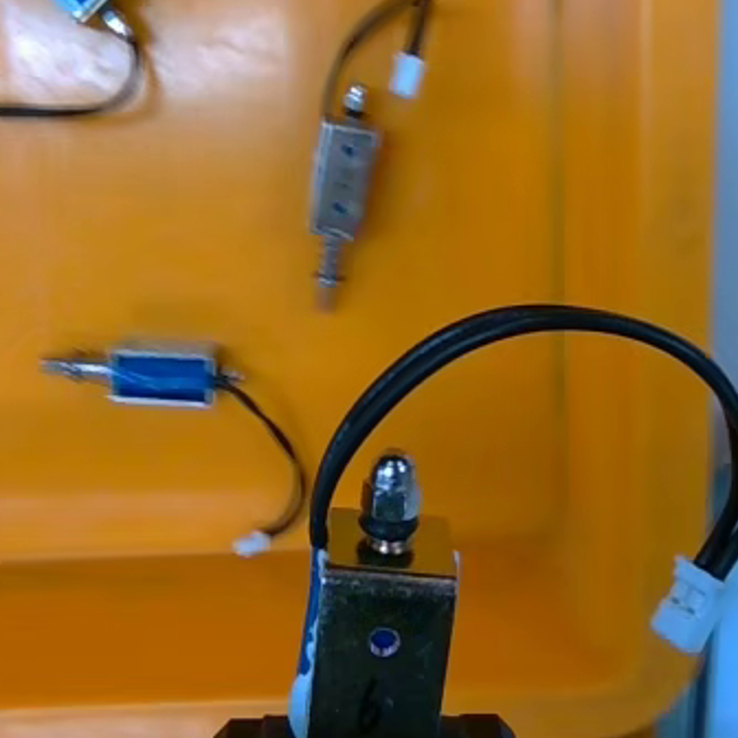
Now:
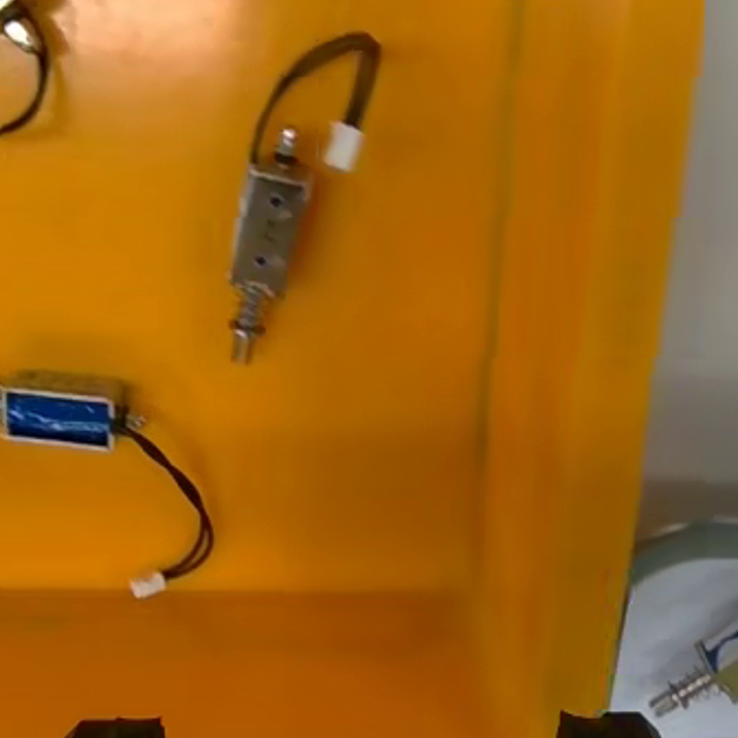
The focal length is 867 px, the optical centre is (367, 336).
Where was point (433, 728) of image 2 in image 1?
[532, 645]
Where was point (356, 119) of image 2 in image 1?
[417, 50]
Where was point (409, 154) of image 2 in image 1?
[466, 106]
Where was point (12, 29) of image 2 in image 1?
[110, 20]
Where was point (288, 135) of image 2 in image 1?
[356, 92]
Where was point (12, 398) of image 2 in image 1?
[120, 361]
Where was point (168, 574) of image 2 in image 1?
[268, 532]
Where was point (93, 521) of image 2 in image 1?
[196, 481]
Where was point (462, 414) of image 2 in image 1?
[536, 352]
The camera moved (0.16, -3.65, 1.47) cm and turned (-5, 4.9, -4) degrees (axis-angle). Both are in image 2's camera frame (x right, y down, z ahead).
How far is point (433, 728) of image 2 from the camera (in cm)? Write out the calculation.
In image 1: (532, 645)
Lens distortion: small
Corrected for the turn = (532, 645) rotated by (5, -4.9, 4) degrees = (434, 567)
Shift in y = 567 - 728 = -161 px
Pixels from centre = 567 - 336 = 231 px
Depth = (focal length · move down - pixels from centre · move ahead) / shift = (867 · (-3.65) - 231 · 1.47) / (-161) = (-3164.55 - 339.57) / (-161) = -3504.12 / (-161) = 21.8 cm
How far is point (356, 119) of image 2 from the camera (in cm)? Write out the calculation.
In image 1: (417, 50)
Lens distortion: small
Corrected for the turn = (417, 50) rotated by (5, -4.9, 4) degrees = (366, -34)
Shift in y = -34 - 119 = -153 px
Pixels from centre = -34 - 336 = -370 px
Depth = (focal length · move down - pixels from centre · move ahead) / shift = (867 · (-3.65) - (-370) · 1.47) / (-153) = (-3164.55 - (-543.9)) / (-153) = -2620.65 / (-153) = 17.1 cm
